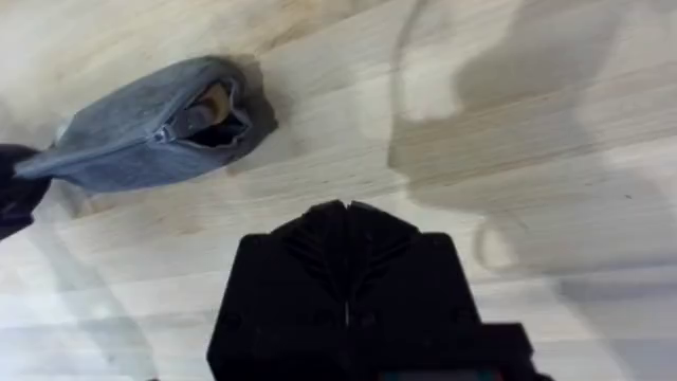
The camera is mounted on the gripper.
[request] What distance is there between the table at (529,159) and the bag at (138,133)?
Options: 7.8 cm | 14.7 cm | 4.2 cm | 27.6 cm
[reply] 27.6 cm
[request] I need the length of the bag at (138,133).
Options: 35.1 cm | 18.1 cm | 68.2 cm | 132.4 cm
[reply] 18.1 cm
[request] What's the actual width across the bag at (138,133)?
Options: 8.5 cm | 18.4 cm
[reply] 8.5 cm
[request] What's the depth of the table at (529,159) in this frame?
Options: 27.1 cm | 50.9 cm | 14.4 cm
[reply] 27.1 cm
